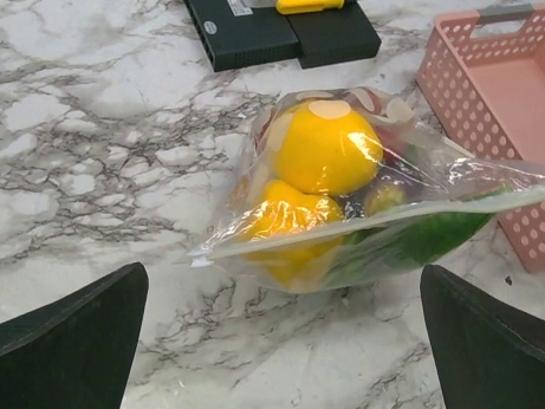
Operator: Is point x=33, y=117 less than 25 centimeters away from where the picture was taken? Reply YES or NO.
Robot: NO
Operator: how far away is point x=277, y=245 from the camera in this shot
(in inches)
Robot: 10.6 inches or so.
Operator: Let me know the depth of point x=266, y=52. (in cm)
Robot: Roughly 52.5 centimeters from the viewpoint.
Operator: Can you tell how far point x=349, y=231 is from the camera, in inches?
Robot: I'd estimate 10.7 inches.
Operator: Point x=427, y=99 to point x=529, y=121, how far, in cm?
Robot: That's roughly 13.3 centimeters.
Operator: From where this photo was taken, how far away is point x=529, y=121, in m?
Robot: 0.550 meters from the camera.
